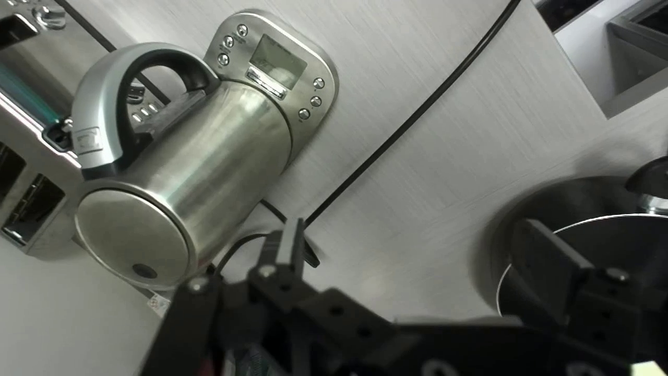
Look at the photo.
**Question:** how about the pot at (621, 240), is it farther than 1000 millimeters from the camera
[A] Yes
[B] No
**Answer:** [B]

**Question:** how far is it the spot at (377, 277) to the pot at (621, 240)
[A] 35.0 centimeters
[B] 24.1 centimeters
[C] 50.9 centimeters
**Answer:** [A]

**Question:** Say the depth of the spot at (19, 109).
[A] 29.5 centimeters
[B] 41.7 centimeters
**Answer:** [B]

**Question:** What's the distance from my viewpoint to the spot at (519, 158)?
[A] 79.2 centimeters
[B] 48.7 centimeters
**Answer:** [B]

